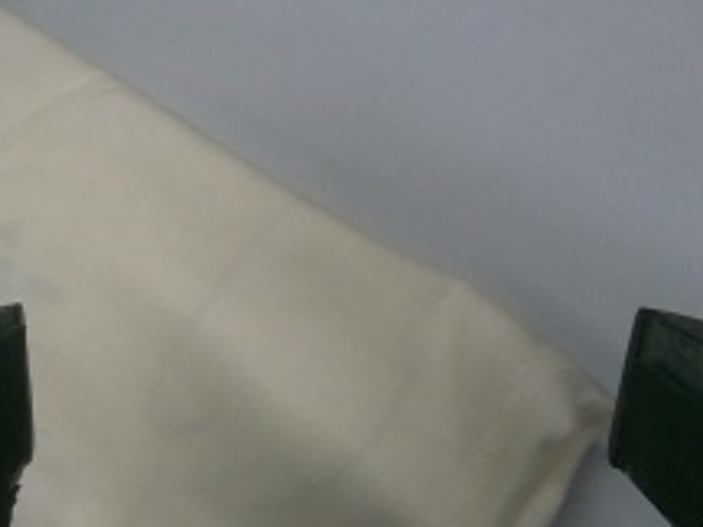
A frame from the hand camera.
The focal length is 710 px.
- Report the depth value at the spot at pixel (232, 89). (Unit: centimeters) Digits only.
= 19.5
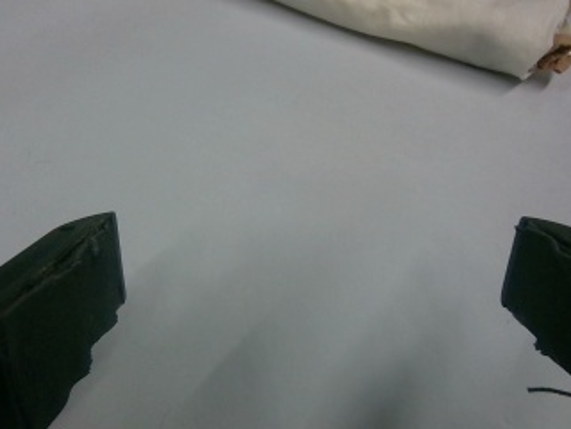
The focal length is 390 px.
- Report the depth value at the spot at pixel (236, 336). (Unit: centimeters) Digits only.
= 13.1
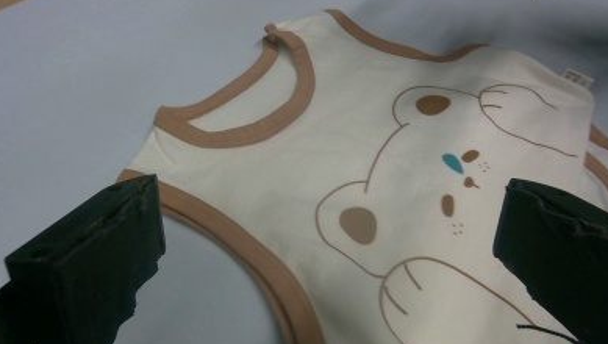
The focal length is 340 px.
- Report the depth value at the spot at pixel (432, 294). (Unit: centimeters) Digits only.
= 16.5
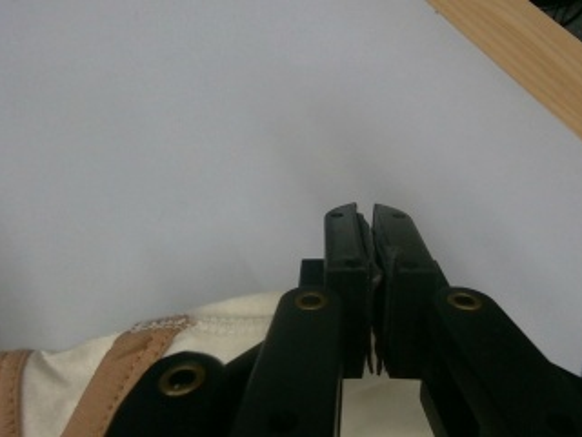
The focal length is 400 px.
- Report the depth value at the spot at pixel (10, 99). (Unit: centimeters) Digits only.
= 23.3
